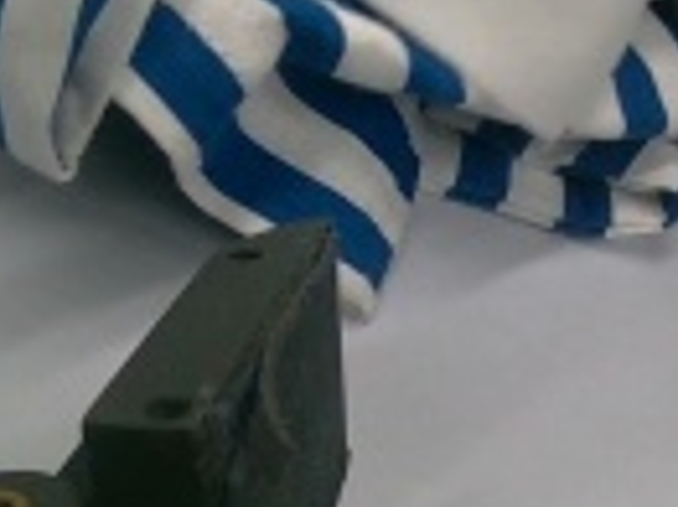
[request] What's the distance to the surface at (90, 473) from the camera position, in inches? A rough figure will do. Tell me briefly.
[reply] Seen from the camera, the surface at (90, 473) lies at a depth of 3 in.
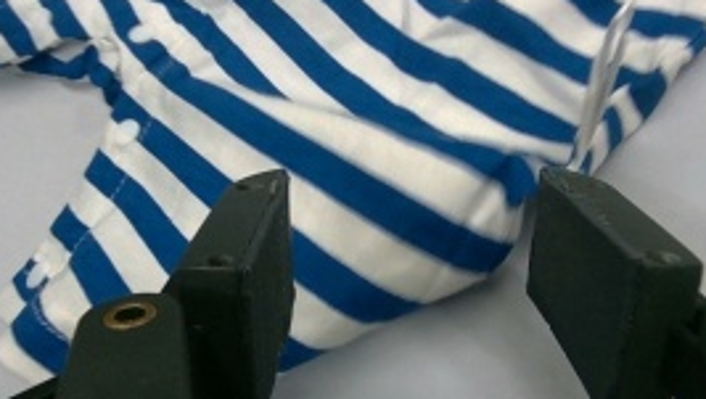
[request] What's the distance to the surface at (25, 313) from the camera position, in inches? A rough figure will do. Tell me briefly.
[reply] Seen from the camera, the surface at (25, 313) lies at a depth of 6 in.
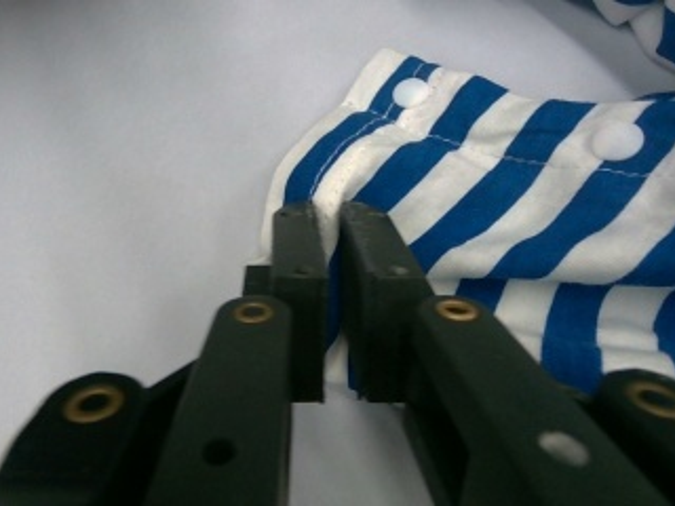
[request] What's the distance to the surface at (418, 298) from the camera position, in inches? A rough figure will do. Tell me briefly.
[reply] Seen from the camera, the surface at (418, 298) lies at a depth of 3 in.
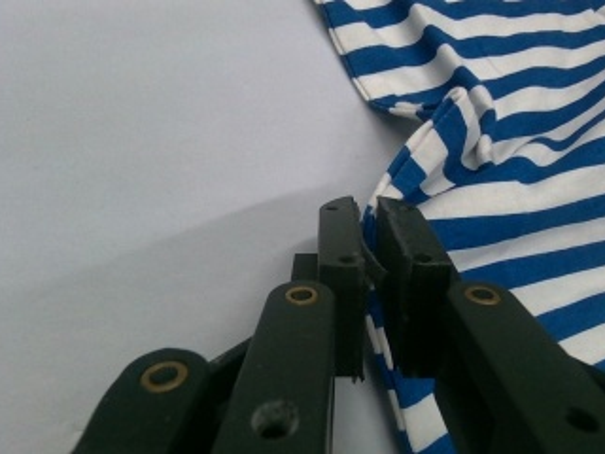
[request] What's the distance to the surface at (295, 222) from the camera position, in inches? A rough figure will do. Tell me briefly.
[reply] Seen from the camera, the surface at (295, 222) lies at a depth of 5 in.
